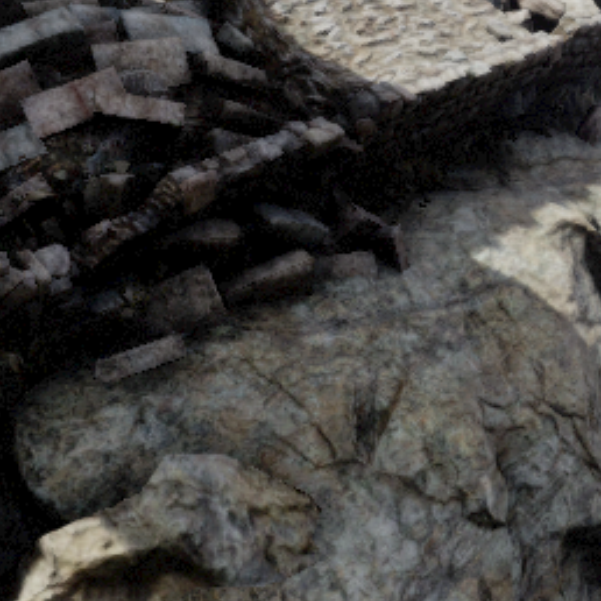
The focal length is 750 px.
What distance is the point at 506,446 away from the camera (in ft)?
19.0

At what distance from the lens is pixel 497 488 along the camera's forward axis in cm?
521

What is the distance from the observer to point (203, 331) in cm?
514

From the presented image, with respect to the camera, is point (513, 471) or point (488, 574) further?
point (513, 471)

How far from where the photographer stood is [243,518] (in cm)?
393

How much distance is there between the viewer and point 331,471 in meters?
4.60

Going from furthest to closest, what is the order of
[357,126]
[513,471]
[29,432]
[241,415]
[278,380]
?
[357,126] > [513,471] > [278,380] > [241,415] > [29,432]

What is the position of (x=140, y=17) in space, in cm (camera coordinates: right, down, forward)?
(-129, -211, 624)

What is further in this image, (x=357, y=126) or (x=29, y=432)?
(x=357, y=126)

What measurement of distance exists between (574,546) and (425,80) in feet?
13.1

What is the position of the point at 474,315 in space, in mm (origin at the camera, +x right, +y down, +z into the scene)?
(1366, 198, 6563)

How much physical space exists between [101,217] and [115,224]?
0.98 ft

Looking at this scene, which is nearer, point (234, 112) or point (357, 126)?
point (234, 112)

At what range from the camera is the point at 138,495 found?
367 cm

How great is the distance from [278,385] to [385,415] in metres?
0.76

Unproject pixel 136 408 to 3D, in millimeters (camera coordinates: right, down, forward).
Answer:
(-1006, 667, 4437)

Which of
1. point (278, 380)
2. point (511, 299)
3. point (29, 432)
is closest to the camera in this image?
point (29, 432)

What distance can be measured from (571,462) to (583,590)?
1034 mm

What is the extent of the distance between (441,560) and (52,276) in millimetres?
2956

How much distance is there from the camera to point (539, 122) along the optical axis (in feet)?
31.0

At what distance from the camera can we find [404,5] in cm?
830

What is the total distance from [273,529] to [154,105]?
9.99ft

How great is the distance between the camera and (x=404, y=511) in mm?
4763
